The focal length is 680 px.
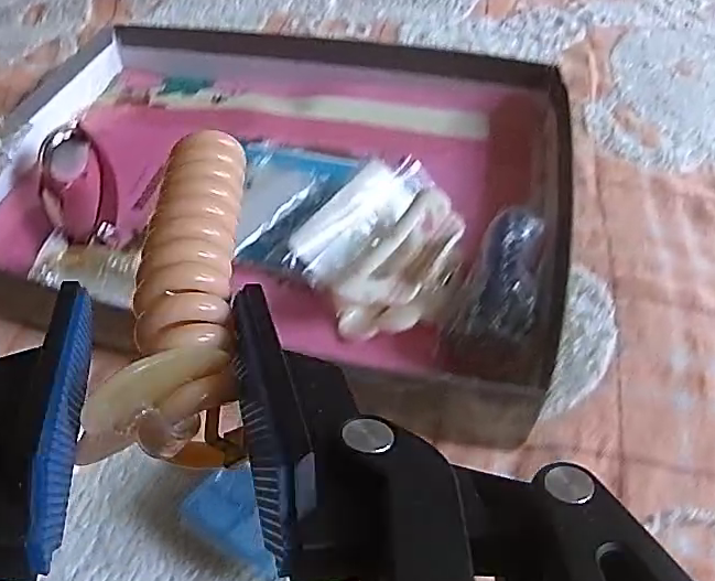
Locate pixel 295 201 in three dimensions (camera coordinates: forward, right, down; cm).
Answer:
(32.9, -3.0, -4.4)

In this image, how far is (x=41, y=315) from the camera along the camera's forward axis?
0.909 feet

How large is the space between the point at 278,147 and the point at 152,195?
3.02 inches

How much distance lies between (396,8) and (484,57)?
151mm

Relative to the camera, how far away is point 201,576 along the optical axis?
229 millimetres

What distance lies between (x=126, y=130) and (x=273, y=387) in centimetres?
34.5

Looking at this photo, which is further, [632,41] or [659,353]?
[632,41]

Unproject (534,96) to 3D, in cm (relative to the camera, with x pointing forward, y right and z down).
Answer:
(38.5, 11.0, -10.8)

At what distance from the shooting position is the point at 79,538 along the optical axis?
23.2cm

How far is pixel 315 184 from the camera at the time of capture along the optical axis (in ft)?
1.126

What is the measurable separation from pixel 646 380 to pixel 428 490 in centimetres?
22.7

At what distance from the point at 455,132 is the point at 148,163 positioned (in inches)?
7.08

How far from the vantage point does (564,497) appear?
7.7 cm

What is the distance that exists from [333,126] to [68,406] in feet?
1.064

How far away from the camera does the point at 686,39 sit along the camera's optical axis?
0.467 meters

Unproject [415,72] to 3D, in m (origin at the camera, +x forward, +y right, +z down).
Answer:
(0.398, 0.039, -0.129)

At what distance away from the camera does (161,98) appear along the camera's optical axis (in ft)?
1.363

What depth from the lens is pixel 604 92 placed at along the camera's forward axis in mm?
414

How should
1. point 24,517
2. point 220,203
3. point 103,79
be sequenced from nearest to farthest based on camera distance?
point 24,517 < point 220,203 < point 103,79

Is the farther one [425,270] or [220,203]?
[425,270]

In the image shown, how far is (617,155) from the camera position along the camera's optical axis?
369mm

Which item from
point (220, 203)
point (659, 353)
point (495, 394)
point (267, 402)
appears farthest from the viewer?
point (659, 353)

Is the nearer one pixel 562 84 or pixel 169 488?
pixel 169 488
